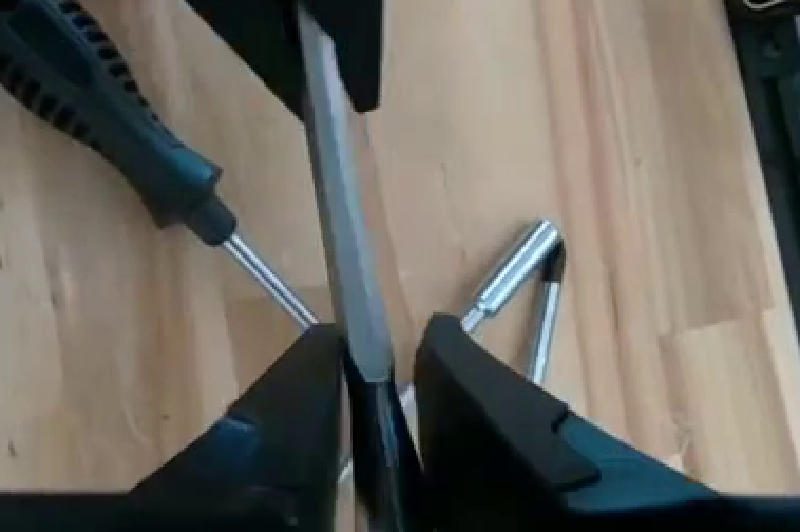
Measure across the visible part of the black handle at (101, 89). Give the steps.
Real size ≈ 2.3 cm
Opposite edges: (62, 129), (126, 65)
Size in pixels = √((126 − 62)² + (129 − 65)²) = 91 px
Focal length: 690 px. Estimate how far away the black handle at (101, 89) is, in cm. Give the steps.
Distance = focal length × real size ÷ size in pixels = 690 × 2.3 ÷ 91 = 17.4 cm
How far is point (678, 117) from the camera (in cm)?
22.5
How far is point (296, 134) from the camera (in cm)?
19.7
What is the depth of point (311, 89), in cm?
9.7
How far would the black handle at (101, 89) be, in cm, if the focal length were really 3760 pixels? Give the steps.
Distance = focal length × real size ÷ size in pixels = 3760 × 2.3 ÷ 91 = 95.0 cm
